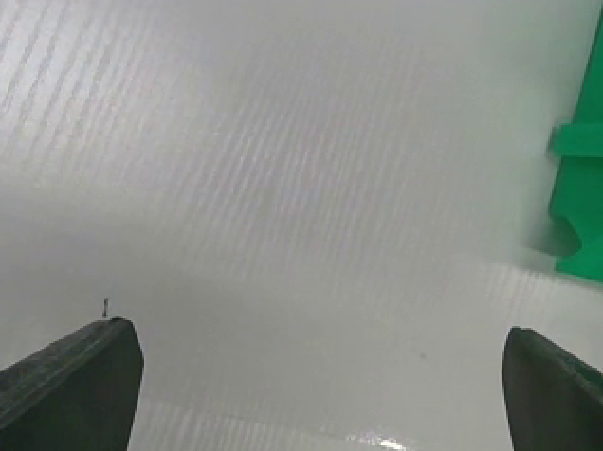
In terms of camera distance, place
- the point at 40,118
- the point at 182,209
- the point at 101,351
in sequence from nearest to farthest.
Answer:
the point at 101,351 < the point at 40,118 < the point at 182,209

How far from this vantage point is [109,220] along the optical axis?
0.824 feet

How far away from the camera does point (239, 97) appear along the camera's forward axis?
26.5cm

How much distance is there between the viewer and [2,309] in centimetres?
24.1

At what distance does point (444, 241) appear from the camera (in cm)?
30.5

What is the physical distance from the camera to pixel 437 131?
29.8 cm

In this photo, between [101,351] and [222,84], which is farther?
[222,84]

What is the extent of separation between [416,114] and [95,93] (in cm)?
12.2

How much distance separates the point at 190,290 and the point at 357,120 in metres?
0.089

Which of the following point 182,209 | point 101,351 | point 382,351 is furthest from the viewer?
point 382,351

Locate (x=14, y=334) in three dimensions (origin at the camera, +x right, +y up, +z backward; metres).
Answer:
(-0.092, -0.035, -0.242)

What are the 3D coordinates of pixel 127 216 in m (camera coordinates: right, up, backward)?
(-0.058, 0.003, -0.253)

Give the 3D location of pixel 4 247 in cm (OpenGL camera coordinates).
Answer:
(-9.4, -0.7, -23.9)

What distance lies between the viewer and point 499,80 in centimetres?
30.8

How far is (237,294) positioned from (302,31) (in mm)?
98

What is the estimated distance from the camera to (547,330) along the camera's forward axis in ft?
1.088

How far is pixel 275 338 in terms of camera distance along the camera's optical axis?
0.915 feet

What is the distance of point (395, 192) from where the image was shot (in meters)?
0.293

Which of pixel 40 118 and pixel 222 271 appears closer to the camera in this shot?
pixel 40 118

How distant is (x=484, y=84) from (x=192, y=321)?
152 millimetres

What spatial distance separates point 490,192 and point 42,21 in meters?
0.183

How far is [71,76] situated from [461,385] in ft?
0.650

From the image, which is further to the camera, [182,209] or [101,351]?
[182,209]
